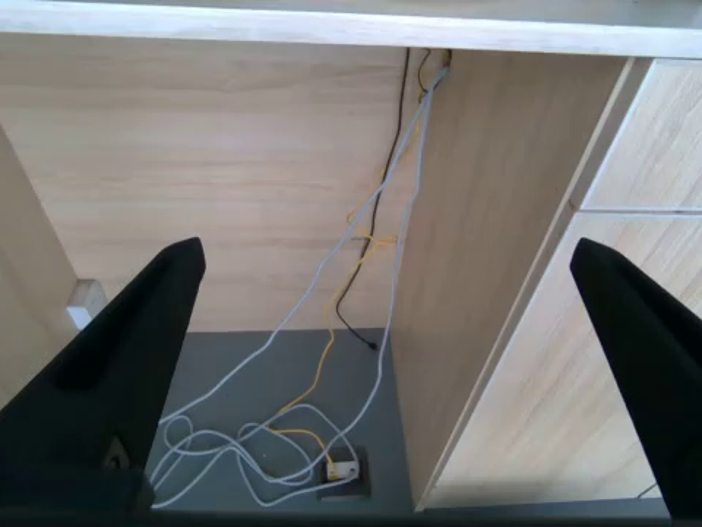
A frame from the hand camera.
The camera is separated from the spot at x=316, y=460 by 108.0 centimeters.
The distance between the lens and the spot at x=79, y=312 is 109.4 centimeters.
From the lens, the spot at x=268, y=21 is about 28.1 centimeters away.
